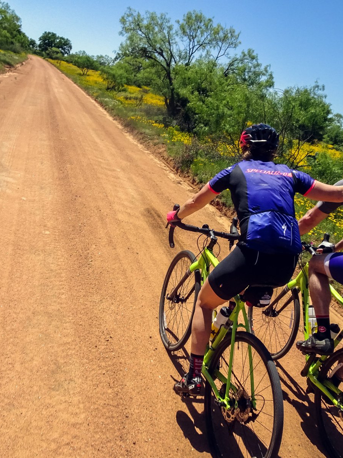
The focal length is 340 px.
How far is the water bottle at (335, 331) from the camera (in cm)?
284.4
